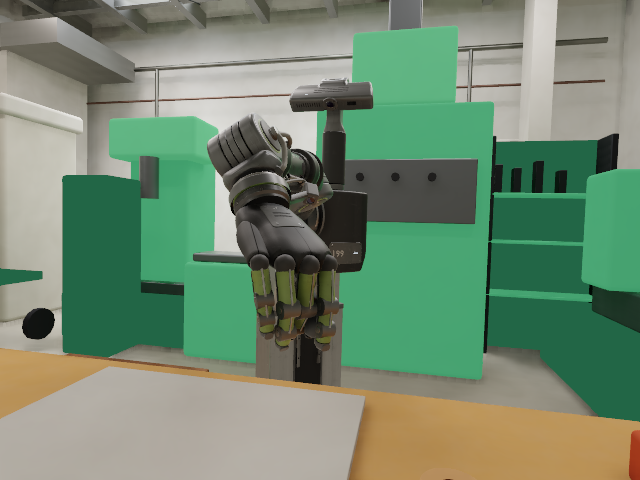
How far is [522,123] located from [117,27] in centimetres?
652.3

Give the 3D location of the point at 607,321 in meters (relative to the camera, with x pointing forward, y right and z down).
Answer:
(2.535, 1.843, 0.522)

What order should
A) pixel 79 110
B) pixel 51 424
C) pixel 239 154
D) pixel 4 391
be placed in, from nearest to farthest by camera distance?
pixel 239 154, pixel 51 424, pixel 4 391, pixel 79 110

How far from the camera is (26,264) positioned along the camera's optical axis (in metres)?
4.107

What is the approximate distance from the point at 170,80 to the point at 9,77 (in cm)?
212.9

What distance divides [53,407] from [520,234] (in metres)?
3.639

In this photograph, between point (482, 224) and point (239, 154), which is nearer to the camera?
point (239, 154)

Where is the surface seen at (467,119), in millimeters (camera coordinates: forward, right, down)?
(2733, 1019, -833)

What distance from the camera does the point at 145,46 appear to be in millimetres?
6566

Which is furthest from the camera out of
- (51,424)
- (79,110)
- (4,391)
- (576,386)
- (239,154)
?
(79,110)

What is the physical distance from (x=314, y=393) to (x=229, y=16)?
6.834 metres

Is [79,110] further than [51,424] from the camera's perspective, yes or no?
Yes

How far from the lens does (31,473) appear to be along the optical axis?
1.607 feet

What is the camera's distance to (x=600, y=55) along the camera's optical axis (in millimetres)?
5168

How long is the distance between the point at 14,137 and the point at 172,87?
9.903 feet

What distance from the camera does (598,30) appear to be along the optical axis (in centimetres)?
516.2

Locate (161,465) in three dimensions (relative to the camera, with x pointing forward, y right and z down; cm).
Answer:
(51.3, -20.5, 29.2)

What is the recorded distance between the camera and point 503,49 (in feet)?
17.036

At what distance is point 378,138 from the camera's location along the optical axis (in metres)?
2.866

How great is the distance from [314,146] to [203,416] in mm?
5646

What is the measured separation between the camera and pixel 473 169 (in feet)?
8.856

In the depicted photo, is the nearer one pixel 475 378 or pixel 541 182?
pixel 475 378

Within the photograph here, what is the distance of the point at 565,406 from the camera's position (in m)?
2.421
